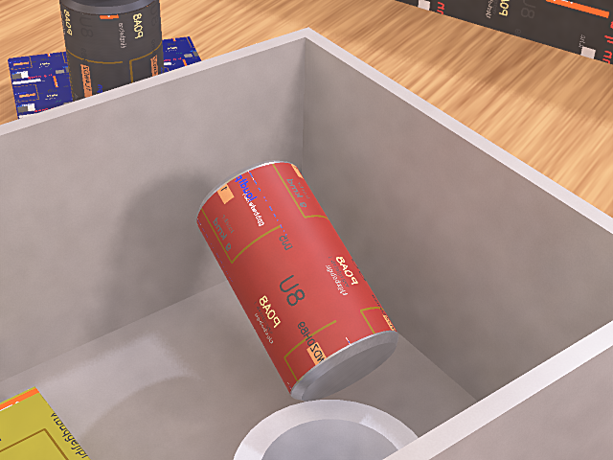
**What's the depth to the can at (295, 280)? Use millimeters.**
The camera depth at the can at (295, 280) is 525 millimeters.

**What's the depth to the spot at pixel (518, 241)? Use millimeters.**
The camera depth at the spot at pixel (518, 241) is 530 millimeters.

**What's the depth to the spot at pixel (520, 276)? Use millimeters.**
The camera depth at the spot at pixel (520, 276) is 539 millimeters.

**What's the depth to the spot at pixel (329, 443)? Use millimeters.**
The camera depth at the spot at pixel (329, 443) is 548 millimeters.

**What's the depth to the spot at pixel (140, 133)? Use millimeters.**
The camera depth at the spot at pixel (140, 133) is 584 millimeters.

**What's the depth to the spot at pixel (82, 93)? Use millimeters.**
The camera depth at the spot at pixel (82, 93) is 776 millimeters.

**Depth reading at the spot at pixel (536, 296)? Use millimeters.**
The spot at pixel (536, 296) appears at a camera distance of 534 millimeters.

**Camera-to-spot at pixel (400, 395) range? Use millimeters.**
The z-distance from the camera to the spot at pixel (400, 395) is 616 millimeters.

